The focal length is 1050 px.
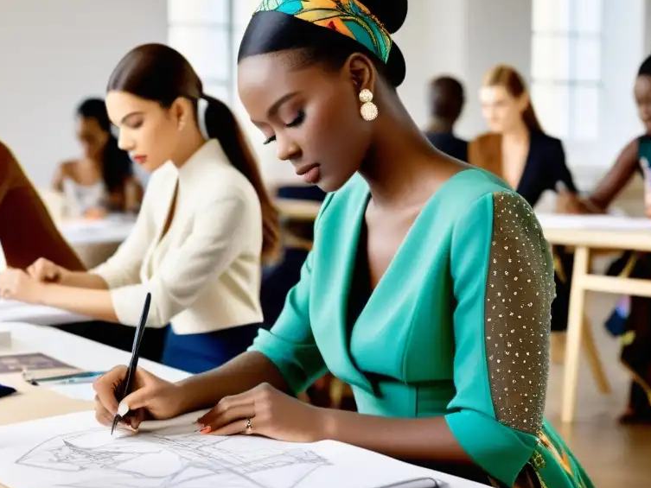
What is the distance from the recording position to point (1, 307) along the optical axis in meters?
2.33

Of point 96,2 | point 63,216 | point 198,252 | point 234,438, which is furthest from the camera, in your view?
point 96,2

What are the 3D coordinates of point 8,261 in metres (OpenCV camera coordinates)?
(-0.91, 0.05, 2.99)

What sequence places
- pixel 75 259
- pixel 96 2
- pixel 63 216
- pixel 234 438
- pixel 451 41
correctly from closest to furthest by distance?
pixel 234 438, pixel 75 259, pixel 63 216, pixel 96 2, pixel 451 41

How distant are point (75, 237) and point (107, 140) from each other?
1910 millimetres

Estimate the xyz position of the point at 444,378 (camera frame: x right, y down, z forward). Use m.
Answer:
(0.14, 0.16, 1.28)

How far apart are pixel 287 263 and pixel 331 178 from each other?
196 cm

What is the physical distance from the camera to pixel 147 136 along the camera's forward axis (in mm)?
2267

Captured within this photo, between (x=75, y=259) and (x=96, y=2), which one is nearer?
(x=75, y=259)

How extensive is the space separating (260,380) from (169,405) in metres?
0.22

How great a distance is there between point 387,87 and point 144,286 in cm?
111

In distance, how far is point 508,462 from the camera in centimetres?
120

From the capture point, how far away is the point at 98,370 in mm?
1598

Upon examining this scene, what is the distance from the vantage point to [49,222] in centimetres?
300

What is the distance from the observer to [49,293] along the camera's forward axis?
2220 mm

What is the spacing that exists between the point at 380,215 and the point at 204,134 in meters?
1.11

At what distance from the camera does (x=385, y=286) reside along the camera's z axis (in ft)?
4.21

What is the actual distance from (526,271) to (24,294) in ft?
4.39

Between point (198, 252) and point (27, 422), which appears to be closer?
point (27, 422)

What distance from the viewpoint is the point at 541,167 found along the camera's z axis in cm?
493

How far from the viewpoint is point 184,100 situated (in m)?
2.30

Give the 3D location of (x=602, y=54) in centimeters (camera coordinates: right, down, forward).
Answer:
(241, -165, 927)

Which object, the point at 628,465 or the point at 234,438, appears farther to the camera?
the point at 628,465
